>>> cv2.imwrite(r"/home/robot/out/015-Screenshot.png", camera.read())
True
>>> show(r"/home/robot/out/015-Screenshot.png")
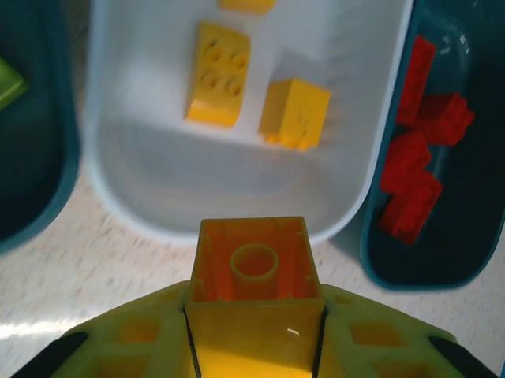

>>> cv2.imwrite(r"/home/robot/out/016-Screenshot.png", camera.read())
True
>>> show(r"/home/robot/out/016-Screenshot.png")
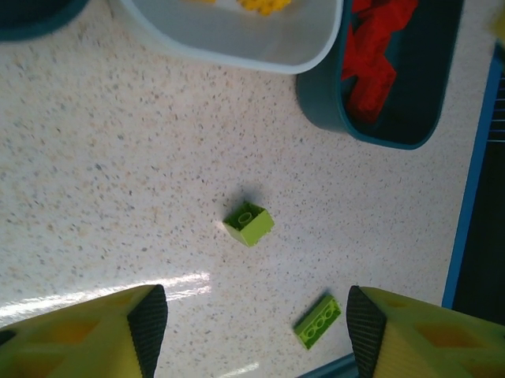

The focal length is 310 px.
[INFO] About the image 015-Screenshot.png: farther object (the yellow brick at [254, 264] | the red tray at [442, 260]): red tray
